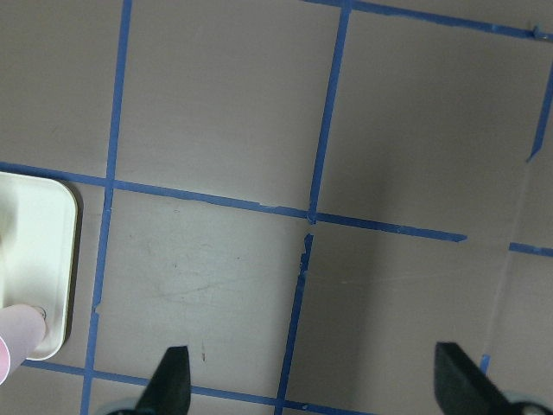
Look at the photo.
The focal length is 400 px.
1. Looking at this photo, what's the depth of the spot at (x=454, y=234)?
about 47.6 centimeters
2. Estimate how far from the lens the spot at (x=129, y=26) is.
about 44.9 centimeters
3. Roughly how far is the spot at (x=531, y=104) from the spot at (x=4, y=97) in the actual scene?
about 60.5 centimeters
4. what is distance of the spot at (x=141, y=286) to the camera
about 48.6 centimeters
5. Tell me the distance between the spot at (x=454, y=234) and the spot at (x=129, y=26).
about 44.4 centimeters
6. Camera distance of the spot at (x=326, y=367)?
about 49.7 centimeters
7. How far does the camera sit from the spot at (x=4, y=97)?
about 46.0 centimeters
